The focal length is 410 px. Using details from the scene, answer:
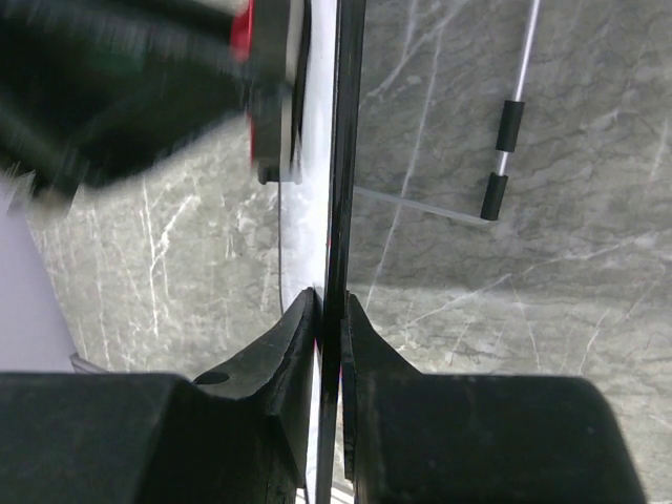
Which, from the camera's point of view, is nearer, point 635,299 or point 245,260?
point 635,299

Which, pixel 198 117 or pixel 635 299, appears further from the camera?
pixel 635 299

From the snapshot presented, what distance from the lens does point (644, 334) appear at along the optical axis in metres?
0.228

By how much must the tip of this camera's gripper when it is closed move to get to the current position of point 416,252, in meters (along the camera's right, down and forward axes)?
(0.056, -0.017, 0.141)

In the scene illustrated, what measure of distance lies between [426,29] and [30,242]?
29.95 inches

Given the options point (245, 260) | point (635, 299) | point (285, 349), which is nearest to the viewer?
point (285, 349)

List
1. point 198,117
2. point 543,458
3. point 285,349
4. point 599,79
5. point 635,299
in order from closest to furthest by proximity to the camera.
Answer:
point 543,458 → point 285,349 → point 198,117 → point 599,79 → point 635,299

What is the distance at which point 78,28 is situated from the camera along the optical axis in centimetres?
12.4

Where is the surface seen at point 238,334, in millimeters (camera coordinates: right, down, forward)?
(-115, 92, 447)

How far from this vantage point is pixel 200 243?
0.428 meters

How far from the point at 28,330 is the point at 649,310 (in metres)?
0.881

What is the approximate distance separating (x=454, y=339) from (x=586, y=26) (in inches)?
8.00

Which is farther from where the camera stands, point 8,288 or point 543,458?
point 8,288

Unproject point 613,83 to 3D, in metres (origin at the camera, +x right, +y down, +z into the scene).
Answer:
(0.131, -0.081, 0.198)

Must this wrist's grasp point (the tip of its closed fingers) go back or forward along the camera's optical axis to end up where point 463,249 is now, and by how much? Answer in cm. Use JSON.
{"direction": "forward", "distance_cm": 12.1}

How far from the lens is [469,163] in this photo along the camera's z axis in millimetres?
249

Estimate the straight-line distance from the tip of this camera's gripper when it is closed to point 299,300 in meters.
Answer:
0.022

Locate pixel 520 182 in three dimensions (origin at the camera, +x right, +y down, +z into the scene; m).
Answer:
(0.101, -0.039, 0.237)

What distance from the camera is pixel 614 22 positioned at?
0.625 feet

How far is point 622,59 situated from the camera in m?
0.193

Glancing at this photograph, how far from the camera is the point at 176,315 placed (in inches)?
19.98

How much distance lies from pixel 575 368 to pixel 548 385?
26.4 cm

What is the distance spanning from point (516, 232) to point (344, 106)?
0.612ft

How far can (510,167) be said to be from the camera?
23.7 cm

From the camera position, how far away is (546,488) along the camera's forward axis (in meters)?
0.028

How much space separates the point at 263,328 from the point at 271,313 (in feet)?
0.084

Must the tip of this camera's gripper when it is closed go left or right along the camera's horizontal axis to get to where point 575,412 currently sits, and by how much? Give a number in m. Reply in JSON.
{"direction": "right", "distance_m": 0.023}
